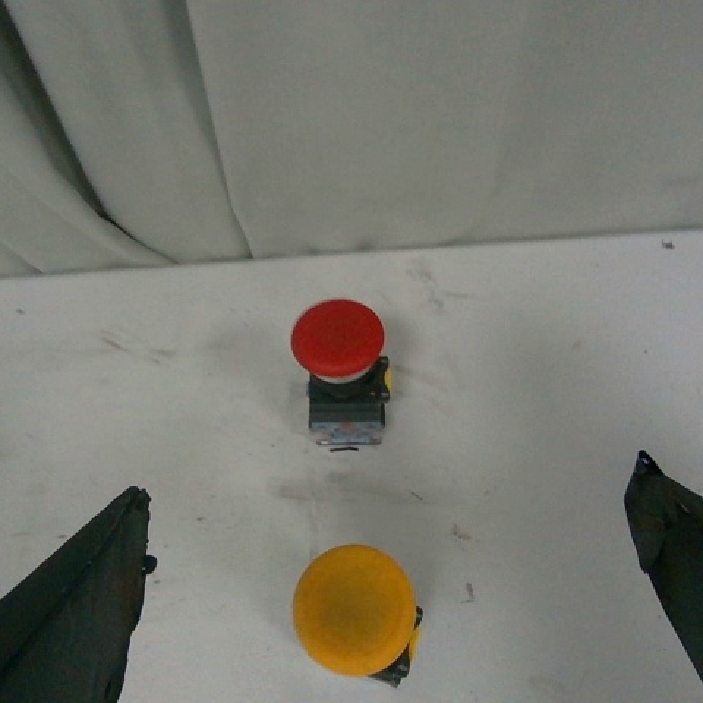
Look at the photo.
If this image loads line by line from the bottom up, which of the red button seen at (x=337, y=340) or the yellow button seen at (x=353, y=599) appears on screen first? -> The yellow button.
If y counts upward from the bottom of the image, does max(y of the red button seen at (x=337, y=340), y of the yellow button seen at (x=353, y=599)) equal the y of the red button seen at (x=337, y=340)? -> Yes.
